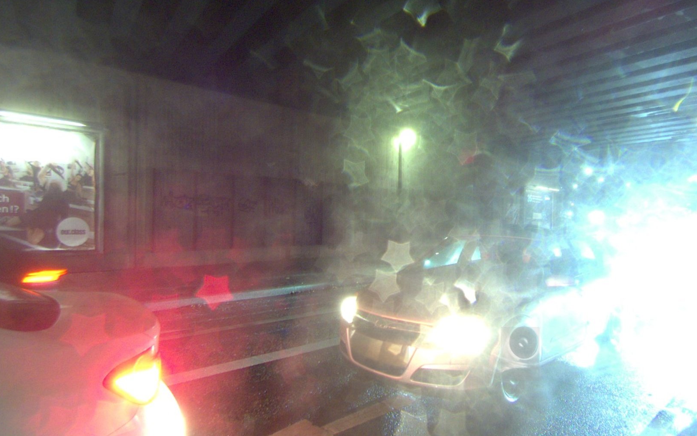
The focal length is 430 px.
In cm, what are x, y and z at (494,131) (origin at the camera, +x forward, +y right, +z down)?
(1878, 642, -364)

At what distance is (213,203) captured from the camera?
1157cm

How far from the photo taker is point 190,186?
11.2 m

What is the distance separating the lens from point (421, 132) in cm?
1926

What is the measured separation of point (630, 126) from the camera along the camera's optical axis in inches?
675

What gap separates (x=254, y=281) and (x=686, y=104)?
14.6 metres

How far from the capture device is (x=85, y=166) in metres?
9.47

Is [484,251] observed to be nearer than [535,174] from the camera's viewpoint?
Yes

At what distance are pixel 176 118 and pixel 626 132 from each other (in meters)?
17.8

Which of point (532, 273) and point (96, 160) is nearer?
point (532, 273)

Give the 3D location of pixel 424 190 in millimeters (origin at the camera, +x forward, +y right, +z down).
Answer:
(17756, 3167, -1086)

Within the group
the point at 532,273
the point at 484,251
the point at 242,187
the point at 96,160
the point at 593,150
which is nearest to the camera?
the point at 532,273

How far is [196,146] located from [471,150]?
13199mm

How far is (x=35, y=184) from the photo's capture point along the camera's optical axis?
8.86m

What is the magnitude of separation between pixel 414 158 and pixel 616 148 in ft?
41.3

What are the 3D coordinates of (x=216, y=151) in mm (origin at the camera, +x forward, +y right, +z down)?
(11625, -3596, -1749)

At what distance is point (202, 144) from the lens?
37.3 ft

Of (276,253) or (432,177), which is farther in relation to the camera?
(432,177)

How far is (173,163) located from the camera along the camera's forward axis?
10.8m

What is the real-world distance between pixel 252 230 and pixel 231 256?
3.17ft

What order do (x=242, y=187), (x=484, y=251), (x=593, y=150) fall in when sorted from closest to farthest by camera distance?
(x=484, y=251)
(x=242, y=187)
(x=593, y=150)

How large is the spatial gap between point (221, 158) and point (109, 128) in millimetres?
2776

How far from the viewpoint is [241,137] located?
39.7ft
